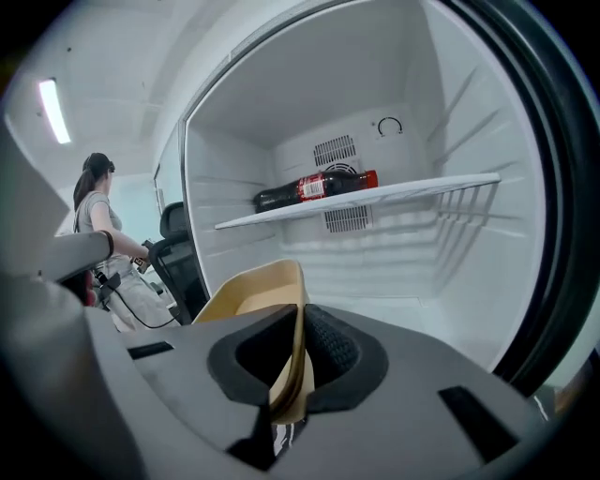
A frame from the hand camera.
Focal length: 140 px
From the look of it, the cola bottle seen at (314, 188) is 22.3 cm from the camera.
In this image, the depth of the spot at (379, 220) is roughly 25.6 cm.
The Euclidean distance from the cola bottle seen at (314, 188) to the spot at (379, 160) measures 14.3 cm.
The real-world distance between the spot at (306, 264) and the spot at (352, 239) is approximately 13.4 cm.
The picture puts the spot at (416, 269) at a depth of 23.6 cm.
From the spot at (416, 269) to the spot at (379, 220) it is 12.8 cm.
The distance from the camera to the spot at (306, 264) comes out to 35.5 cm.
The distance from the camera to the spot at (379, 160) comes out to 22.9 cm.
